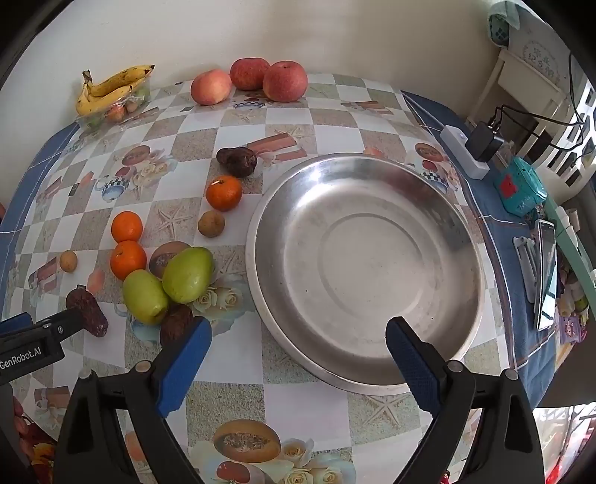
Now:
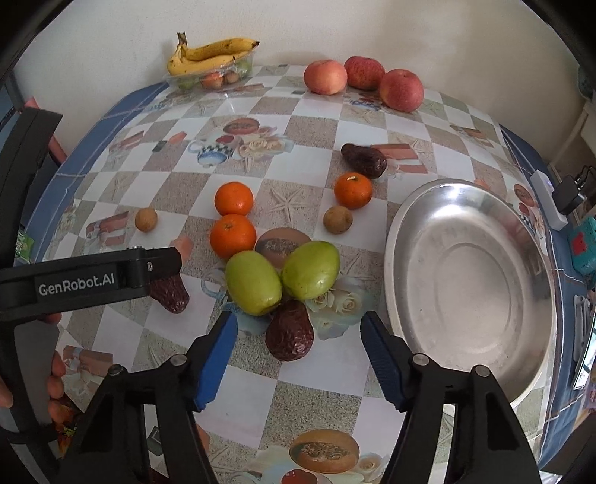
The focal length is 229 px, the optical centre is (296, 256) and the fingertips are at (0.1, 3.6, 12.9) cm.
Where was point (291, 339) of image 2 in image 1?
[173, 339]
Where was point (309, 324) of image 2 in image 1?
[188, 323]
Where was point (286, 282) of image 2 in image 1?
[165, 290]
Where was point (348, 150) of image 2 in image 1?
[220, 155]
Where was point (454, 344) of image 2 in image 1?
[355, 318]
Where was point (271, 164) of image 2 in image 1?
[158, 186]
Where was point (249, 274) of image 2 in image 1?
[134, 291]
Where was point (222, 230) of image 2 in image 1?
[115, 257]
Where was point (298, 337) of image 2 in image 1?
[178, 337]
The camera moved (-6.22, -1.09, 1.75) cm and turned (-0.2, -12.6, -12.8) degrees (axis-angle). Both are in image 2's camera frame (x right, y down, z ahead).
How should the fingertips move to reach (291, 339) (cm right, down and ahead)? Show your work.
Same point in image 1: (173, 339)
Lens distortion: too large to triangulate
Depth ≈ 13.7 cm
Right of the camera ≈ -0.3 cm
Down from the camera ≈ 5.2 cm
From the fingertips = (right, down, depth) − fingertips = (-0.3, 5.2, 13.7) − (0.1, 3.6, 12.9) = (-0.4, 1.6, 0.8) cm
Between the fingers? maybe
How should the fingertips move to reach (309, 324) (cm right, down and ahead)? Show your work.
Same point in image 1: (188, 323)
Lens distortion: too large to triangulate
Depth ≈ 14.8 cm
Right of the camera = (x − centre x) × depth ÷ focal length = (309 − 296) × 14.8 ÷ 229 = 0.8 cm
Down from the camera = (y − centre y) × depth ÷ focal length = (324 − 256) × 14.8 ÷ 229 = 4.4 cm
From the fingertips = (right, down, depth) − fingertips = (0.8, 4.4, 14.8) − (0.1, 3.6, 12.9) = (0.7, 0.8, 1.9) cm
Between the fingers? no
